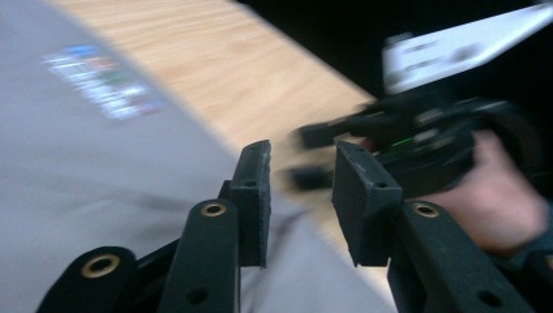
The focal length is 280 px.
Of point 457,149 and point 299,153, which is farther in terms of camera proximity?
point 299,153

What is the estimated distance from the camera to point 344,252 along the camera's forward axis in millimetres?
222

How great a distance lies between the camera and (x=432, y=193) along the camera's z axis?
7.52 inches

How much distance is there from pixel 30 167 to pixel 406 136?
26.8cm

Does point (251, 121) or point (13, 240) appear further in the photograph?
point (251, 121)

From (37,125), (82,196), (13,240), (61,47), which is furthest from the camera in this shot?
(61,47)

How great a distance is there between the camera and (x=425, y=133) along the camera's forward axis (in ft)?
0.643

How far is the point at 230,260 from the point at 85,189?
187mm

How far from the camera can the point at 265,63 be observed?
1.168 ft

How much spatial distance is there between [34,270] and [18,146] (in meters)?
0.095

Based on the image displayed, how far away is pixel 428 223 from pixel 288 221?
0.167 metres

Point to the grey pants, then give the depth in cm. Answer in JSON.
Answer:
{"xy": [78, 170], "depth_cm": 20.2}

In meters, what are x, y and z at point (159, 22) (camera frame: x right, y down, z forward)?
(-0.143, -0.164, 0.345)

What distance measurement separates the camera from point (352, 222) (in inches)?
3.30

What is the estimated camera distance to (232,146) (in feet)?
0.845

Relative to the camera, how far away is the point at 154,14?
1.161ft

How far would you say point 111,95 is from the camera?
0.253 meters

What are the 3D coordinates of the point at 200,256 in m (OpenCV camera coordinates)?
(-0.015, 0.020, 0.056)
